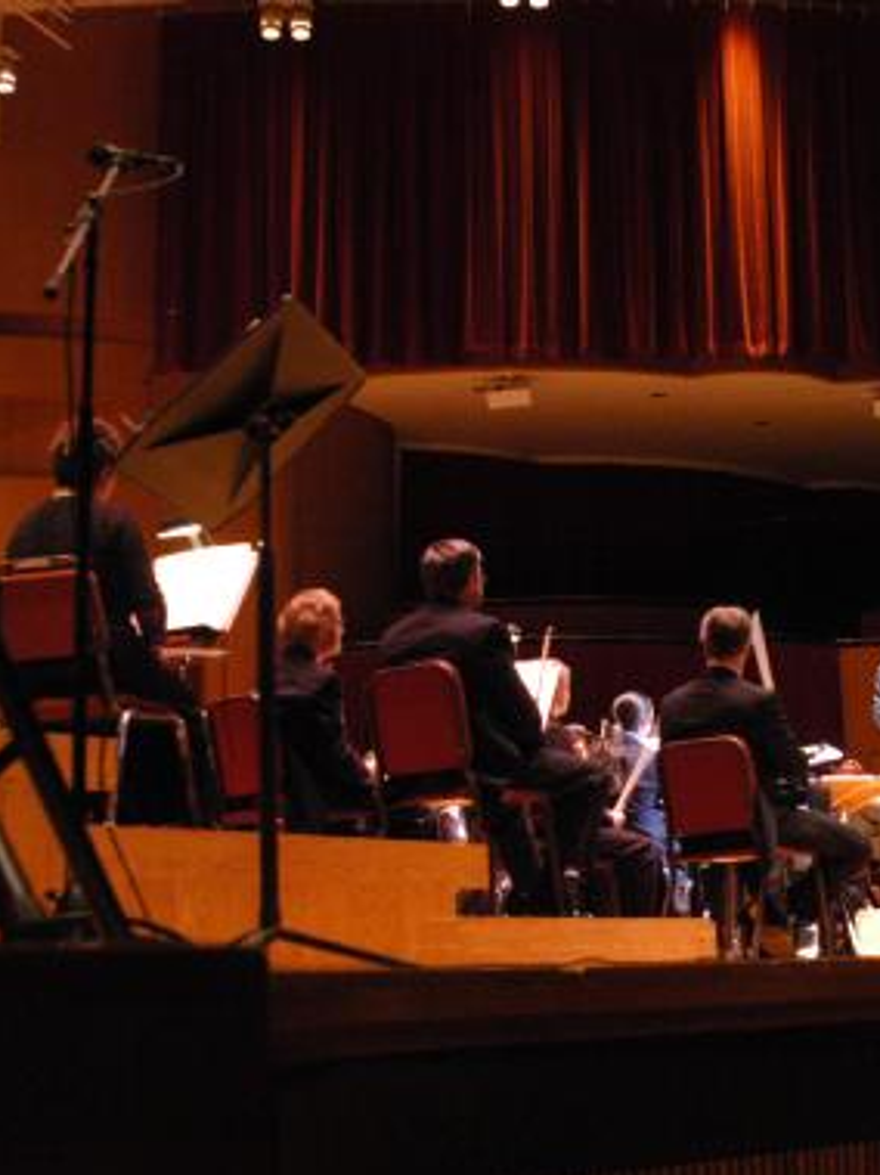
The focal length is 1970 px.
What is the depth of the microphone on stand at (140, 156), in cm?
367.6
